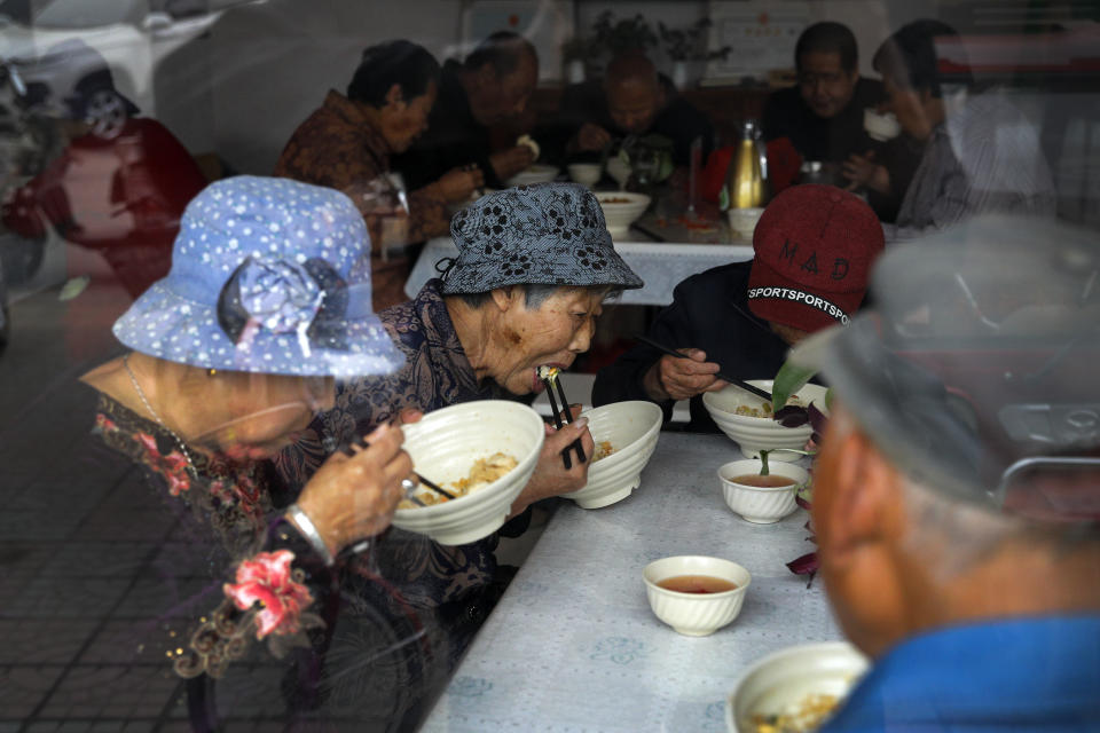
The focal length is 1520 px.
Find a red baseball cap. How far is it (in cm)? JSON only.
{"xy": [812, 257], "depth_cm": 196.8}
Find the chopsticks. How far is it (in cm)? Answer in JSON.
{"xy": [717, 375], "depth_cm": 209.3}
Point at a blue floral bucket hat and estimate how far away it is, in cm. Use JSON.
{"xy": [265, 286], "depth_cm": 133.0}
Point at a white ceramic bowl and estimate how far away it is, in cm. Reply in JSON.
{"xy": [456, 458], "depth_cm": 154.7}
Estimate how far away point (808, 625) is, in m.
1.572
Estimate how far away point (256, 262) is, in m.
1.332
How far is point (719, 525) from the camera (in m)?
1.817
